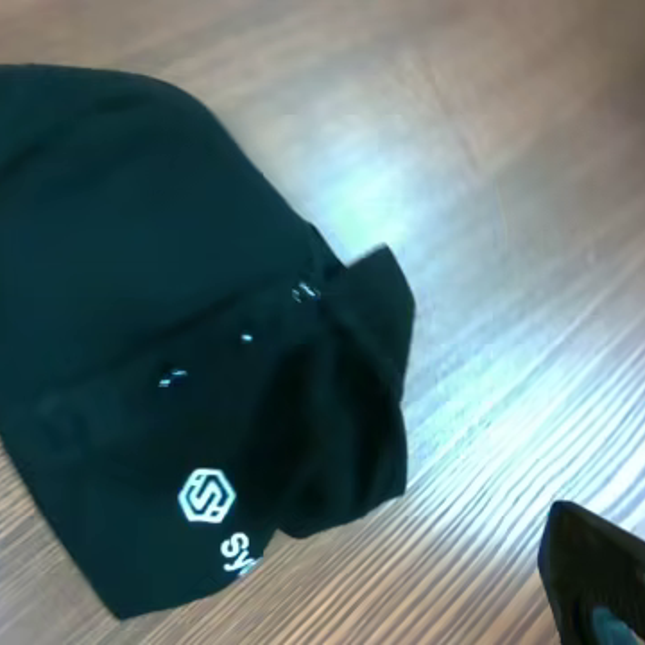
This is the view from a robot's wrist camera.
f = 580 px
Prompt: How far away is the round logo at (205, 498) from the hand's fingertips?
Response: 14.8 cm from the fingertips.

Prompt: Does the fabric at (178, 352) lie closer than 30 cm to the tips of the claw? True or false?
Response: true

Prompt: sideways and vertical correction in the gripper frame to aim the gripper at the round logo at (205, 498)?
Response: The gripper should go 2.3 cm to the left and 9.6 cm down.

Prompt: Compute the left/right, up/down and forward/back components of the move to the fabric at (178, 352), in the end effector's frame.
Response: The hand-frame displacement from the fingertips to the fabric at (178, 352) is 3.3 cm to the left, 3.9 cm down and 13.1 cm forward.

